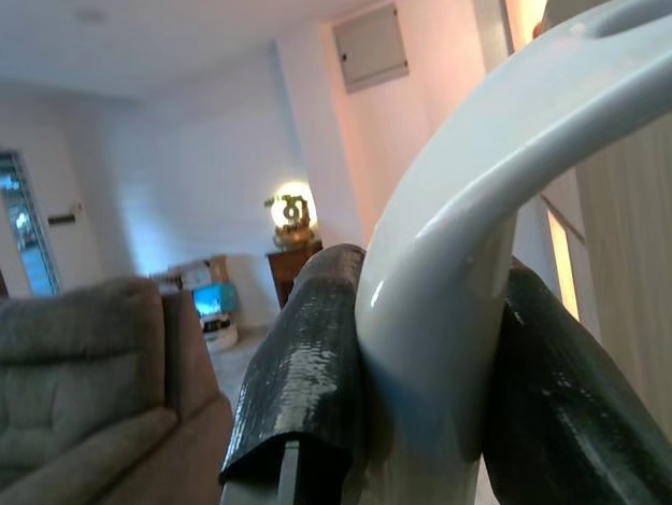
* **excess range of pixel [643, 313] relative to pixel [465, 408] (millimetres):** 777
* **farther from lens, pixel [658, 261] or pixel [304, 280]:** pixel [658, 261]
* **estimated depth of pixel [505, 331] (millimetres):** 64
* **Euclidean pixel [304, 280]–pixel [323, 314] (millimetres):** 11
